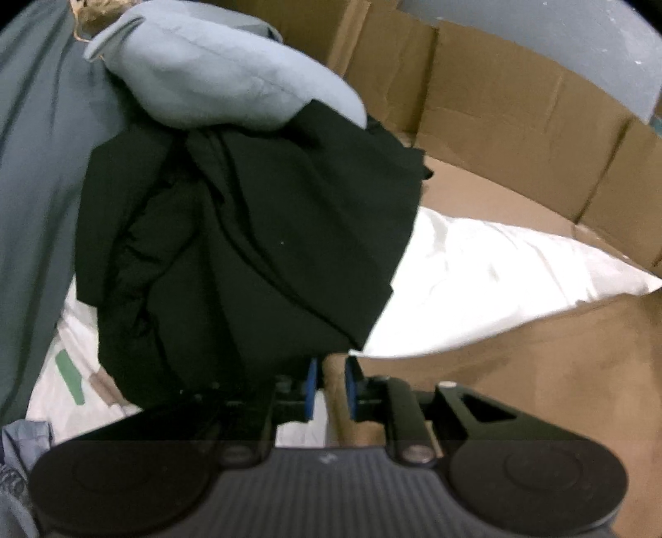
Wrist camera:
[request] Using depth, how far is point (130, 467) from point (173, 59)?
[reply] The real-world distance between point (130, 467) and point (173, 59) is approximately 0.218 m.
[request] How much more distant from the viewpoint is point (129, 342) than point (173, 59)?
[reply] Measured from the camera, point (129, 342) sits behind point (173, 59) by 0.039 m.
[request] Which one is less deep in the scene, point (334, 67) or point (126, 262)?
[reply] The nearer to the camera, of point (334, 67) and point (126, 262), is point (126, 262).
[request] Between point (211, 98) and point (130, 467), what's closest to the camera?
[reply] In the depth comparison of point (211, 98) and point (130, 467), the closer one is point (130, 467).
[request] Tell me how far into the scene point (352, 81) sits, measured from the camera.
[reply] The photo places point (352, 81) at a depth of 0.349 m.
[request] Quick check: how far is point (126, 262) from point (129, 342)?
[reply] Measured in 3D, the distance from point (126, 262) to point (129, 342) is 0.056 m.
